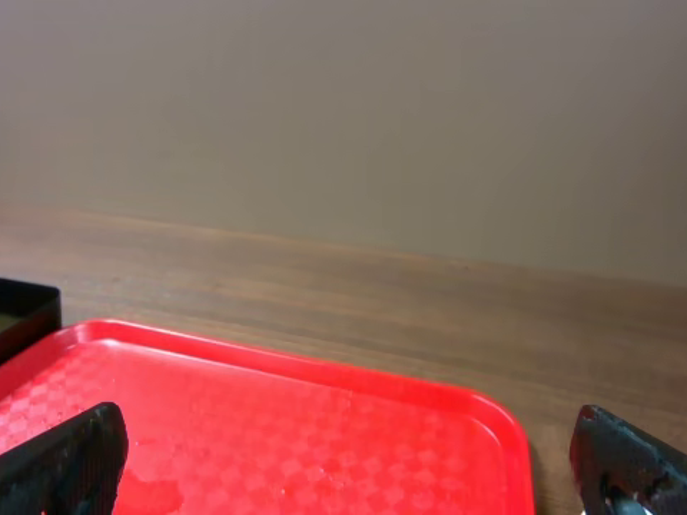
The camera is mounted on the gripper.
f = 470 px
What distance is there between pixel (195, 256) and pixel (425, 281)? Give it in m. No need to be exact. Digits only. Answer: 0.30
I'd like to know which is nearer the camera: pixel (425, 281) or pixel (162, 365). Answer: pixel (162, 365)
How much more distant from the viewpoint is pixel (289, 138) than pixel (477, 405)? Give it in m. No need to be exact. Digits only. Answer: 0.27
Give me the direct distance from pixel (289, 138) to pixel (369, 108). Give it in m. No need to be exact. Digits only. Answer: 0.12
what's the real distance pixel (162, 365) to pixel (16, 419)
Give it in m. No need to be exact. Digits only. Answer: 0.11
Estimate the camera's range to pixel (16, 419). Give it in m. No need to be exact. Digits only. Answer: 0.34
